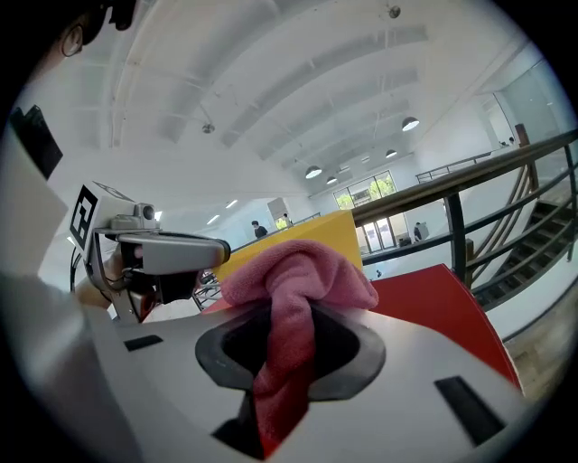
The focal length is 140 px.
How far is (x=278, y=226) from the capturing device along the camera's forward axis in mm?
5215

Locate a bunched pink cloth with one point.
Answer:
(298, 271)

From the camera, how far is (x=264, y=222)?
541.7cm
